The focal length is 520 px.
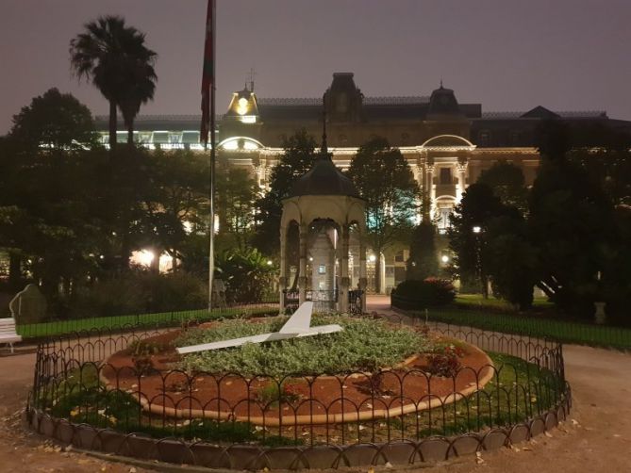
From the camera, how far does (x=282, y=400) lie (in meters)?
7.93

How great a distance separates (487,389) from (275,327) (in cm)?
553

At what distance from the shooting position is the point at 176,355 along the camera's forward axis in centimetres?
1137

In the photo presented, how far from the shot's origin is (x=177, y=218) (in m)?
36.2

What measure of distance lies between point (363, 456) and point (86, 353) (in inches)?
435

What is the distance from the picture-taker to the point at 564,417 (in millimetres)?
8688

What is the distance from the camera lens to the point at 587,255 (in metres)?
21.6

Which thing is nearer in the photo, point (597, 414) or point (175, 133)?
point (597, 414)

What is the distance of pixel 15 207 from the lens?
22.5m

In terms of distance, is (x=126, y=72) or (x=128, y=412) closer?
(x=128, y=412)

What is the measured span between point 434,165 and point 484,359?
4704 cm

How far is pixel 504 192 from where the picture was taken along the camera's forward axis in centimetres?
4566

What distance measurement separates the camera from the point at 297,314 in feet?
38.5

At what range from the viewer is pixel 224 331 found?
13070mm

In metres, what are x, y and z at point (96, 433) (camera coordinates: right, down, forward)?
(-2.98, 2.69, 7.08)

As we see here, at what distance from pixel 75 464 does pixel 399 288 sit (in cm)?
2591

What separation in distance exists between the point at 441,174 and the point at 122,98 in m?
34.6

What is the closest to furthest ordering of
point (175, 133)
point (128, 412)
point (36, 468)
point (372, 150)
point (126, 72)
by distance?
point (36, 468), point (128, 412), point (126, 72), point (372, 150), point (175, 133)

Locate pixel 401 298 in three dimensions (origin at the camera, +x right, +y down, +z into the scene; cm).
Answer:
(495, 356, 2995)

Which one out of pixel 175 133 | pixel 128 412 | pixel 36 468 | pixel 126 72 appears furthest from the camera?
pixel 175 133

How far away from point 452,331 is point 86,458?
15.3 m

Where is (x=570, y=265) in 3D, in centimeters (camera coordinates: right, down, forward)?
(1073, 121, 2188)

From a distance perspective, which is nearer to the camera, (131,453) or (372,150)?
(131,453)
